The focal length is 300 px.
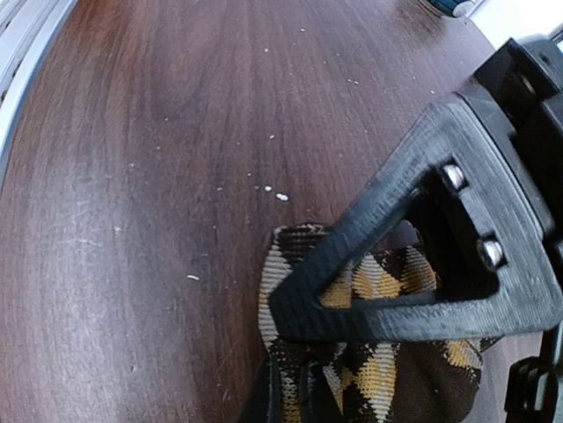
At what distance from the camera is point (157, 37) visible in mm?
143

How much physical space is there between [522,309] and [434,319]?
0.078ft

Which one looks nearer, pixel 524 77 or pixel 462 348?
pixel 524 77

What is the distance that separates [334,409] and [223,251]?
70 millimetres

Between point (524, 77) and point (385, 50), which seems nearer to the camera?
point (524, 77)

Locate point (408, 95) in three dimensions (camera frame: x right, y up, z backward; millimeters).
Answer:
(96, 89, -209)

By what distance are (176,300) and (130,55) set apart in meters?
0.13

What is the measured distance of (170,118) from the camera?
126 mm

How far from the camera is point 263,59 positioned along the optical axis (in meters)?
0.16

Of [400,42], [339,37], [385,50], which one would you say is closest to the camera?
[339,37]

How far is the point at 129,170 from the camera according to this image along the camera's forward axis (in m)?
0.11

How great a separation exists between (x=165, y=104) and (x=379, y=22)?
245 mm

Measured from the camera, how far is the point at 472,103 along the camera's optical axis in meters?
0.06

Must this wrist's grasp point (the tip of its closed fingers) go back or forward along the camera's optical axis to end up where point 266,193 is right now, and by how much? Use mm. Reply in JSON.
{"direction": "forward", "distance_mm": 36}

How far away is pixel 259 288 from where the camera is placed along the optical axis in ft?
0.36

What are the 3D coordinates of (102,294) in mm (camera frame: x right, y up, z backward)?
(-64, -30, -88)

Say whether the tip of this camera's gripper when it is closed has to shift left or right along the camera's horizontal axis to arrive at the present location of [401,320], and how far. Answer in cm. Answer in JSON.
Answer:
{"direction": "right", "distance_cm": 2.9}

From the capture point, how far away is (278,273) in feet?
0.36

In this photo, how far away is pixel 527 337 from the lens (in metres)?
0.16

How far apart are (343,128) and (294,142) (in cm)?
3.6

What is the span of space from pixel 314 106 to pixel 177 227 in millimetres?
102

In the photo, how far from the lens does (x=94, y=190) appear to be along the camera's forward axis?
0.331 ft

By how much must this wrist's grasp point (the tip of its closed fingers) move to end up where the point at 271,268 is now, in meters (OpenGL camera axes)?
(-0.007, 0.033, -0.019)

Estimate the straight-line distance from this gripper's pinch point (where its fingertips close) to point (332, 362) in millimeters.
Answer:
14

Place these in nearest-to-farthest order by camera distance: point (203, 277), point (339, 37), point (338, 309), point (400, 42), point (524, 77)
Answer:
point (524, 77) < point (338, 309) < point (203, 277) < point (339, 37) < point (400, 42)

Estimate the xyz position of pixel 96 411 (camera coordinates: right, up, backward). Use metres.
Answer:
(-0.064, -0.068, -0.071)

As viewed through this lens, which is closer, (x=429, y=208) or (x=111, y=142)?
(x=429, y=208)
